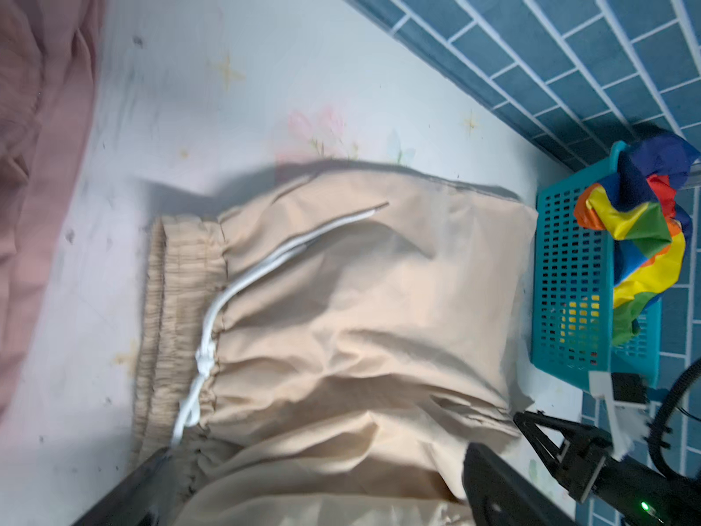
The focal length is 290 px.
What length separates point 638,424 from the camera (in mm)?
335

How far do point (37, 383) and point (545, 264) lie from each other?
634 mm

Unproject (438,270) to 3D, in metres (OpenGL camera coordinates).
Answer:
(0.101, -0.011, -0.360)

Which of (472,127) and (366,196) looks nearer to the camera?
(366,196)

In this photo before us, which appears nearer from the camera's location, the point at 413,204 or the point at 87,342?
the point at 87,342

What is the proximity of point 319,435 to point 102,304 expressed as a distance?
0.600 ft

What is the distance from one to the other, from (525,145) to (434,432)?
0.465 m

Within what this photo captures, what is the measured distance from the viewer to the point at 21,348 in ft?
0.495

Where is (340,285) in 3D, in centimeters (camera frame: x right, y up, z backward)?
(-1.1, -2.0, -25.9)

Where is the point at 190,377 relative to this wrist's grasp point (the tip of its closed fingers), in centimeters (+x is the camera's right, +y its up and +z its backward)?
(-10.5, -1.9, -10.6)

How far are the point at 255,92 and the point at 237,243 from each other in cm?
12.2

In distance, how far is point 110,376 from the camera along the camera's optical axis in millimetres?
177

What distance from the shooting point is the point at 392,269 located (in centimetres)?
30.0

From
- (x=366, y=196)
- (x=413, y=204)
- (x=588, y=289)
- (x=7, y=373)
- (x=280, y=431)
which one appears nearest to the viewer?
(x=7, y=373)

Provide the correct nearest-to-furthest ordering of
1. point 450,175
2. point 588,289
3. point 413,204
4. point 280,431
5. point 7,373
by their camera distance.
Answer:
point 7,373 → point 280,431 → point 413,204 → point 450,175 → point 588,289

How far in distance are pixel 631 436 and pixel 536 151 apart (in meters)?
0.421

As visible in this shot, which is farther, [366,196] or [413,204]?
[413,204]

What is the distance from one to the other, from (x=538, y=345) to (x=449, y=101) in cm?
38.7

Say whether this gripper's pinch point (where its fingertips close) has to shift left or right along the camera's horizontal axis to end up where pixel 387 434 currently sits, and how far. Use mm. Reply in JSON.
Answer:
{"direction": "right", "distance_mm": 45}

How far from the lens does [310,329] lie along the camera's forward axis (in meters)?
0.237

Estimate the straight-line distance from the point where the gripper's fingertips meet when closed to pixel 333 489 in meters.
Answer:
0.187

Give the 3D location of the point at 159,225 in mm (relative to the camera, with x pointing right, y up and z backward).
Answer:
(-137, 25, -199)

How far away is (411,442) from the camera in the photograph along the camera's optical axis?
288mm

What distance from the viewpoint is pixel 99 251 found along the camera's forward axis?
177mm

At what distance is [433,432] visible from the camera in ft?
0.956

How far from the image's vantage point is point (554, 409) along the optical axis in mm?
608

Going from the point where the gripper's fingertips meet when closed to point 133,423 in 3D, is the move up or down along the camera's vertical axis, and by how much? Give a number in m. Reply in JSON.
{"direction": "down", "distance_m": 0.047}
